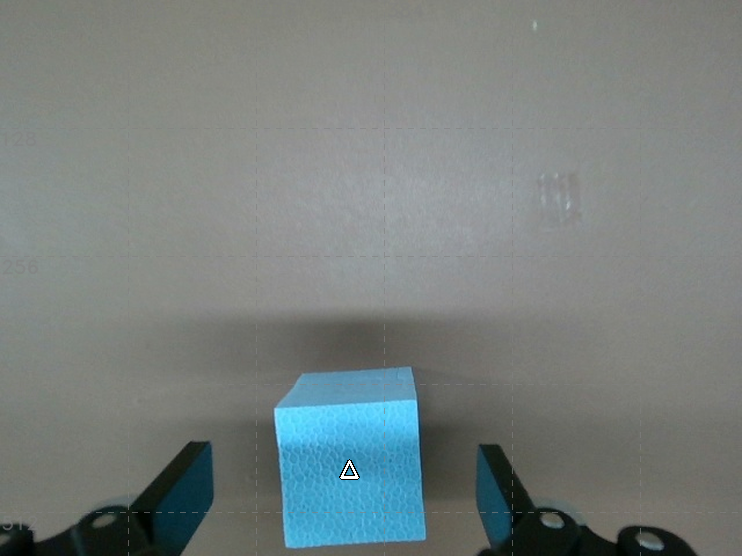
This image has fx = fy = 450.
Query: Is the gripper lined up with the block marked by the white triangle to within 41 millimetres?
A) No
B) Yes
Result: B)
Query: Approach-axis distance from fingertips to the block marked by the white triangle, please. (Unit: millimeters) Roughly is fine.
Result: 23 millimetres.
